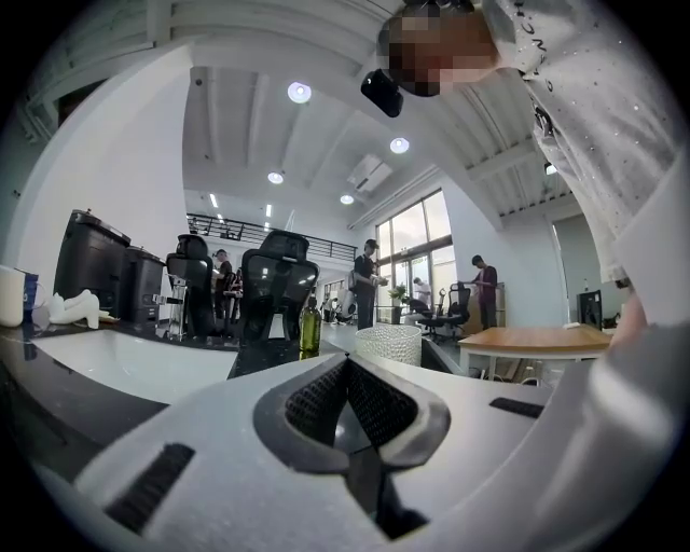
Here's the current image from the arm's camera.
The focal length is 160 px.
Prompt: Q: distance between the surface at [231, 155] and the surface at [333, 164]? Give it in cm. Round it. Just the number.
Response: 364

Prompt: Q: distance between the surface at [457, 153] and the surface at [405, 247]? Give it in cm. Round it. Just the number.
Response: 374

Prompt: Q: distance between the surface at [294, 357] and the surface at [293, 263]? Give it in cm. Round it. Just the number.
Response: 71

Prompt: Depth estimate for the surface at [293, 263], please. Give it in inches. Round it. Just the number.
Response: 39

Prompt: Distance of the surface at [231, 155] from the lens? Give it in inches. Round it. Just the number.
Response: 164

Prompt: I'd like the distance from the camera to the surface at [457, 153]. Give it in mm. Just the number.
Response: 1517

